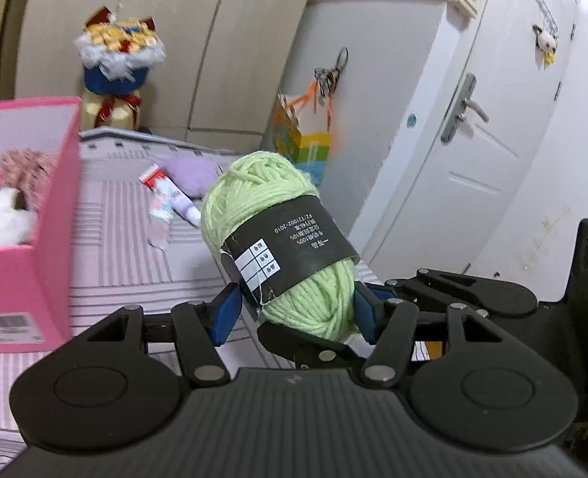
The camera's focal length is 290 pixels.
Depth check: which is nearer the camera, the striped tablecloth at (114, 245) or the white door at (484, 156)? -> The striped tablecloth.
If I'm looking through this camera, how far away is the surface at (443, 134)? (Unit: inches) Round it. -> 28 in.
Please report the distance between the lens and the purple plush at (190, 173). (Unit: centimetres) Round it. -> 37 cm.
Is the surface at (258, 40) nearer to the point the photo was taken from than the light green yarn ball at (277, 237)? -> No.
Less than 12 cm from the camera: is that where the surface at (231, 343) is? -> No.
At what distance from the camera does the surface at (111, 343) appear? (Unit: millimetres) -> 63 mm.
